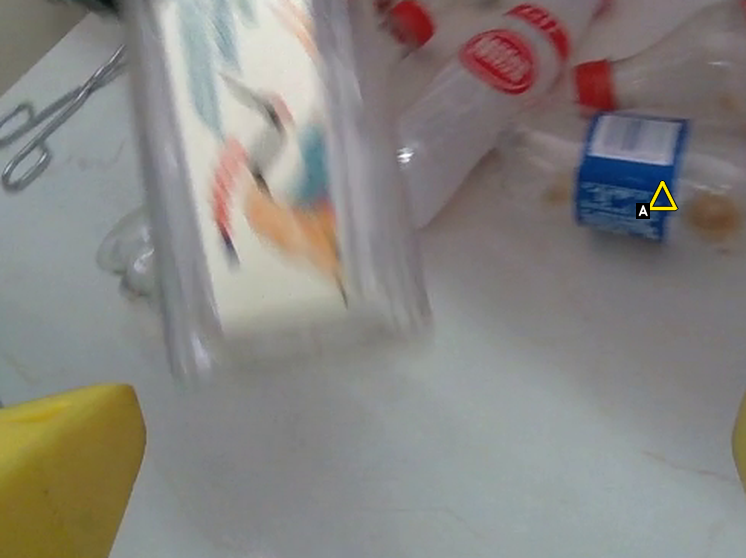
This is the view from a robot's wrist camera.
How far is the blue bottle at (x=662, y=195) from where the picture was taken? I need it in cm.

25.0

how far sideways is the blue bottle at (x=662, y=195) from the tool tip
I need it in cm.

9.4 right

